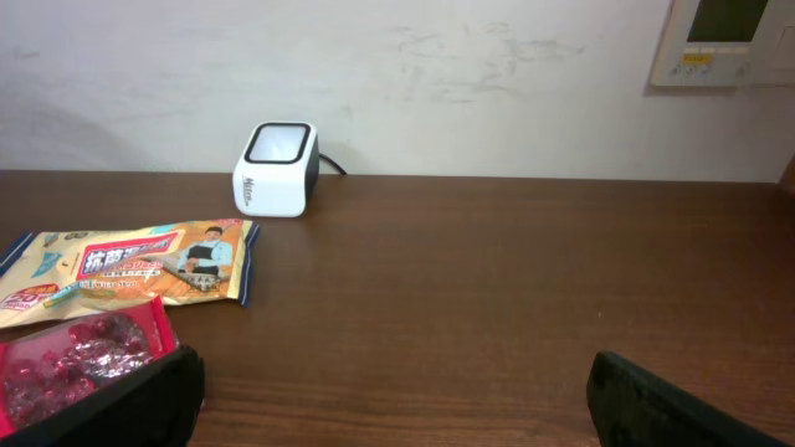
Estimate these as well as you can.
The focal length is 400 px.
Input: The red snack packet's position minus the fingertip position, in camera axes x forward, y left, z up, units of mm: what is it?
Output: 159, 210, -54
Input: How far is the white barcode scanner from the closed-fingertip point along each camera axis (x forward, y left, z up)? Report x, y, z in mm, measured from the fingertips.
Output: 394, 141, 99
